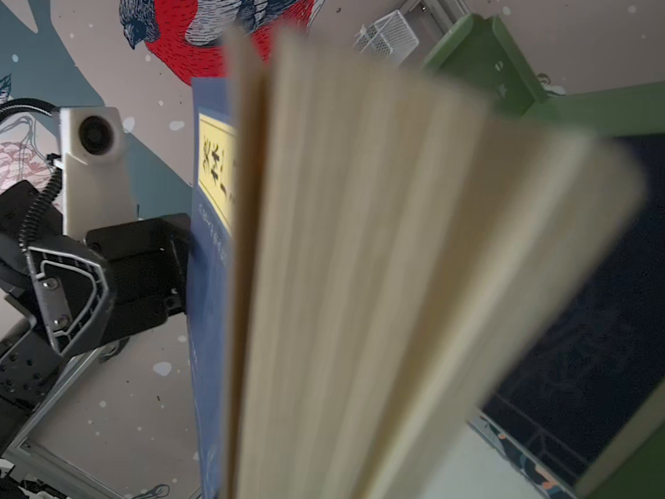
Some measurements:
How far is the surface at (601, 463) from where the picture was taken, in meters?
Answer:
0.141 m
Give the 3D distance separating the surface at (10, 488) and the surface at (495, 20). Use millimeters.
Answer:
605 mm
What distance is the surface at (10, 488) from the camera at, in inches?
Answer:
14.0 in
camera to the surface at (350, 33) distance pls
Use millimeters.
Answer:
668 mm
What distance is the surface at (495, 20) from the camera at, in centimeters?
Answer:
30.5 cm
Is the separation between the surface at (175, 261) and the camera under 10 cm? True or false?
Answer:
false
